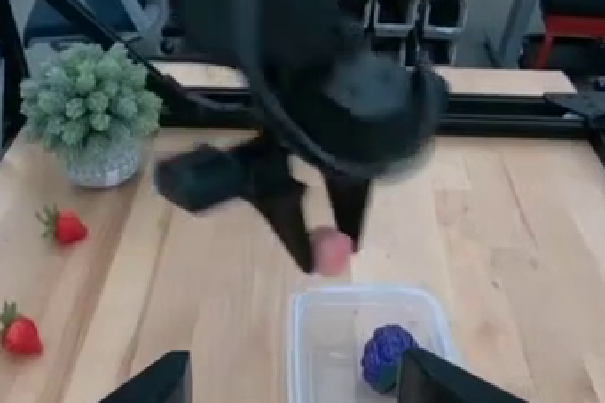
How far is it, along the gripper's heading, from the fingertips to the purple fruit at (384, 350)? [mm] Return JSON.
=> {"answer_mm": 290}
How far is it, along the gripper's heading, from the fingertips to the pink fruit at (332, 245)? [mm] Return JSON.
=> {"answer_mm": 255}
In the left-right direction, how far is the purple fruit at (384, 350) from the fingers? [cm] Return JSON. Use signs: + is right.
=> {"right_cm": 9.8}
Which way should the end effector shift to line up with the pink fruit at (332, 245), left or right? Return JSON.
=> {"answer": "right"}
